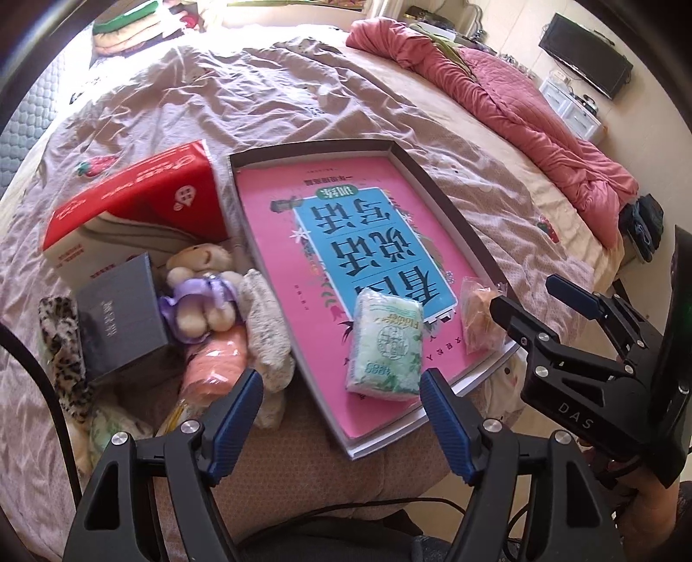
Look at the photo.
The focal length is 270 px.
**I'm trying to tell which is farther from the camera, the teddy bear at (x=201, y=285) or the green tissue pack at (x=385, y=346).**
the green tissue pack

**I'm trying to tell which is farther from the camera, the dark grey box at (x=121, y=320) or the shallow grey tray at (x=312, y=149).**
the shallow grey tray

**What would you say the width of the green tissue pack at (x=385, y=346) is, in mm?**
roughly 53 mm

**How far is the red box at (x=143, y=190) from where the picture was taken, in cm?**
roughly 14.9 cm

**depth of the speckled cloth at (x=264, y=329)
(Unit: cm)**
roughly 14.9 cm

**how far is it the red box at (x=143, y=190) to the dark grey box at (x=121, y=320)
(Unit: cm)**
roughly 10.1 cm

